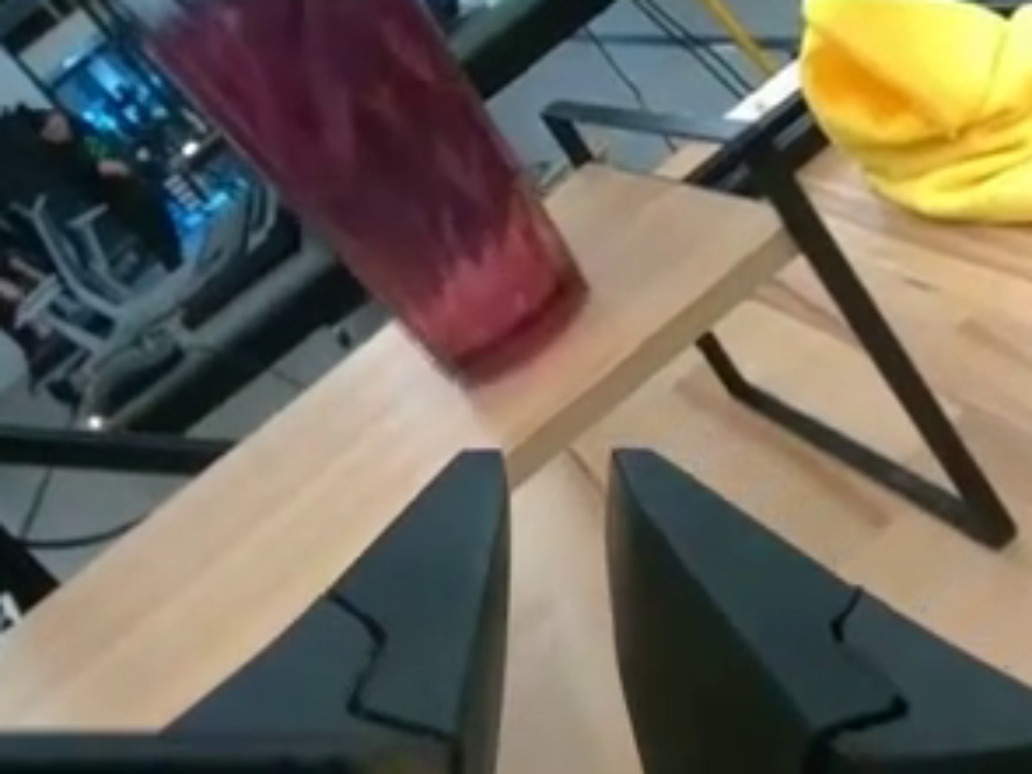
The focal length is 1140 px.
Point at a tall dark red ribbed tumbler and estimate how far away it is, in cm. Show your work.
Pixel: (306, 50)
Edge pixels: (306, 220), (470, 89)
Size in pixels = √((470 - 306)² + (220 - 89)²) = 210 px
Real size ≈ 6.8 cm
Distance from the camera = focal length · real size / size in pixels = 1140 · 6.8 / 210 = 36.9 cm
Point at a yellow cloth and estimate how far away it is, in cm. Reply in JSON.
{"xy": [998, 113], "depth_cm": 59.5}
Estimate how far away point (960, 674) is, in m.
0.065
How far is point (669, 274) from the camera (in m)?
0.378
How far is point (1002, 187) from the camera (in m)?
0.571
